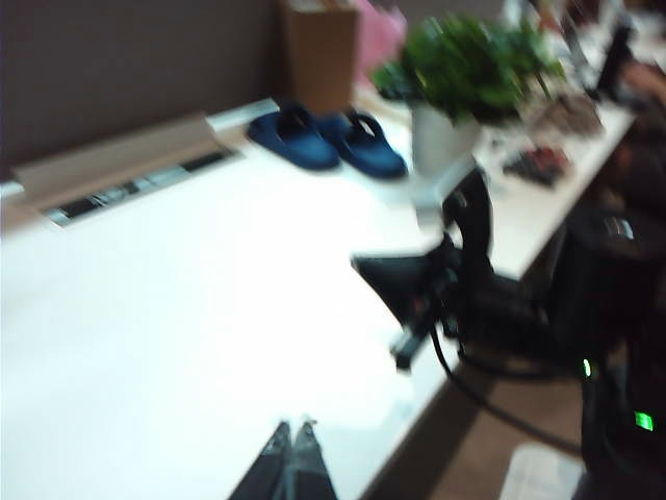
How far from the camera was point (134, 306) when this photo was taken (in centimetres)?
54.8

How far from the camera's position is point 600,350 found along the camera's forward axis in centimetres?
29.3

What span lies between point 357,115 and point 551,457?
705mm

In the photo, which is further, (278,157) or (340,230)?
(278,157)

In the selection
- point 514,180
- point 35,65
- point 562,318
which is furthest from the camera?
point 514,180

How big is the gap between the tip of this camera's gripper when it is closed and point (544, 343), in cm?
27.2

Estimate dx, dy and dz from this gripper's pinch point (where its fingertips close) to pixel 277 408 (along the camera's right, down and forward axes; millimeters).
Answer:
(-52, 113, 358)

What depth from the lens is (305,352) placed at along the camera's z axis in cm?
51.5

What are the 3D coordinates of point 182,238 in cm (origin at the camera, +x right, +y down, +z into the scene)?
(-22.7, -1.9, 67.5)

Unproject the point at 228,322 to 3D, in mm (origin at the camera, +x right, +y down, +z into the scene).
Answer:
(-130, 81, 541)

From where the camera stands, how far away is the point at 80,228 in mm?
673

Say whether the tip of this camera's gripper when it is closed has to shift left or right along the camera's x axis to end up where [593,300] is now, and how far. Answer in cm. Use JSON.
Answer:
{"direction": "right", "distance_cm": 15.9}

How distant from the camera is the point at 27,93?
0.69 m

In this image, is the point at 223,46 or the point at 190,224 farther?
the point at 223,46

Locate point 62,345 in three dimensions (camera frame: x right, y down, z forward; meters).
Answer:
(-0.289, 0.097, 0.492)

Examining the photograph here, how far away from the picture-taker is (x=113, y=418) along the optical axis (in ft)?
1.40

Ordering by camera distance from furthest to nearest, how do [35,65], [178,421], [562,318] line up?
[35,65] > [178,421] > [562,318]

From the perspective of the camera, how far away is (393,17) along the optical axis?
1.17m

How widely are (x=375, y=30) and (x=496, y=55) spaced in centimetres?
47.9

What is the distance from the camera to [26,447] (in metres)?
0.40

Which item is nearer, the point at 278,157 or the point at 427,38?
the point at 427,38

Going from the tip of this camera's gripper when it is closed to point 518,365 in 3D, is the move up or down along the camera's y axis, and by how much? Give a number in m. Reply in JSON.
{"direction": "down", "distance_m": 0.043}

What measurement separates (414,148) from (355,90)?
1.097 feet

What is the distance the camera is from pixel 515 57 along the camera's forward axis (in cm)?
74.8

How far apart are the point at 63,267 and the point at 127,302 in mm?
115

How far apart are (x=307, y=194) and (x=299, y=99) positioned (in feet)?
1.10

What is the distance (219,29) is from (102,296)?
23.49 inches
